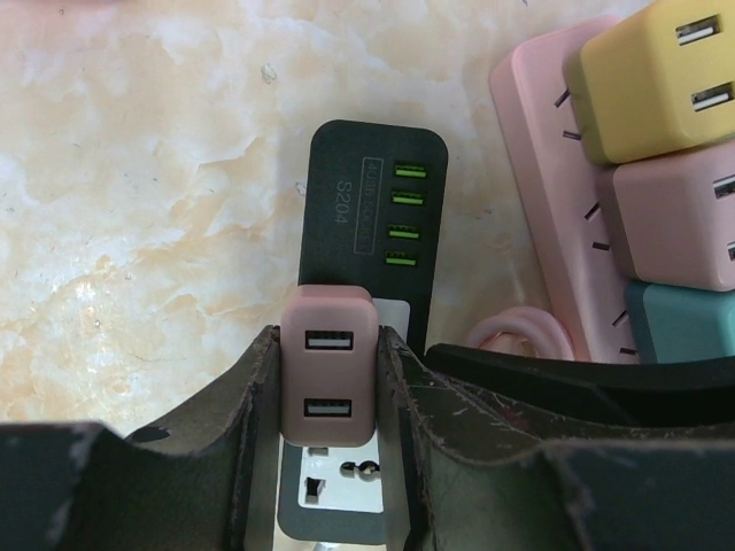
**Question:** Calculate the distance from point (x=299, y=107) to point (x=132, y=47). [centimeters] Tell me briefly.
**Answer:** distance from point (x=299, y=107) to point (x=132, y=47) is roughly 6.9 cm

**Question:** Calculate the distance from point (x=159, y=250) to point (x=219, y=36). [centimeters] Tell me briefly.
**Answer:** distance from point (x=159, y=250) to point (x=219, y=36) is roughly 8.9 cm

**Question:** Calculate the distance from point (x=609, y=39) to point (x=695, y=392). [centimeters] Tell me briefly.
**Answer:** distance from point (x=609, y=39) to point (x=695, y=392) is roughly 10.3 cm

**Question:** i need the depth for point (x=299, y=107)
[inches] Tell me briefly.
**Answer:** From the viewpoint of this photo, point (x=299, y=107) is 7.8 in away.

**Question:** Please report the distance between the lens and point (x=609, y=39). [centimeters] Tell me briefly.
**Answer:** From the lens, point (x=609, y=39) is about 15.2 cm away.

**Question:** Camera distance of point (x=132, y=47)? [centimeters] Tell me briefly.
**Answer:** The camera sees point (x=132, y=47) at a depth of 18.7 cm.

